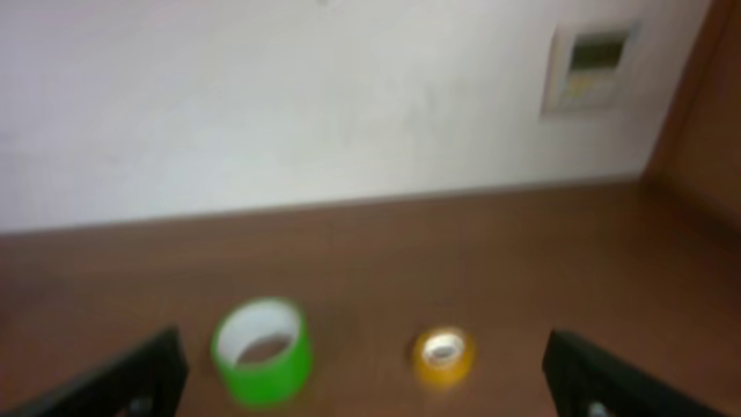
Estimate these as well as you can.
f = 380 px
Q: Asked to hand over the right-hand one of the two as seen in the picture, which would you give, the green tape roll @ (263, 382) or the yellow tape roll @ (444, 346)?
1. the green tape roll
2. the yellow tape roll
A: 2. the yellow tape roll
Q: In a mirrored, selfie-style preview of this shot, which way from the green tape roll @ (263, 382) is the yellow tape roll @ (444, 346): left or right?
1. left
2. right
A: 1. left
